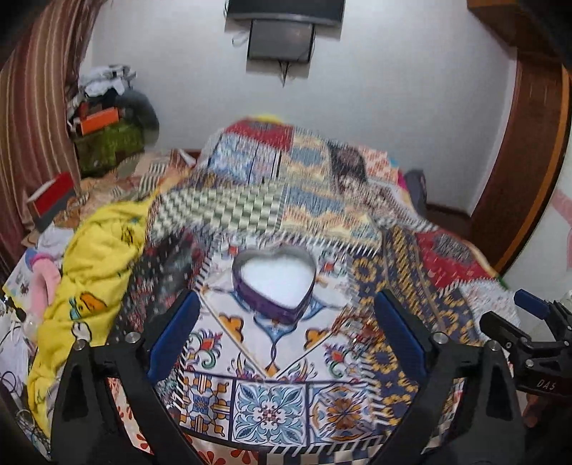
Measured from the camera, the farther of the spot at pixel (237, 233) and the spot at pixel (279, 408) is the spot at pixel (237, 233).
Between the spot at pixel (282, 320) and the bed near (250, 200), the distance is 21.2 centimeters.
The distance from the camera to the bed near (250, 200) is 36.3 centimeters.
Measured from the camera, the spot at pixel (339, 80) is 115.4 centimeters away.
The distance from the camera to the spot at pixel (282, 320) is 21.8 centimeters.
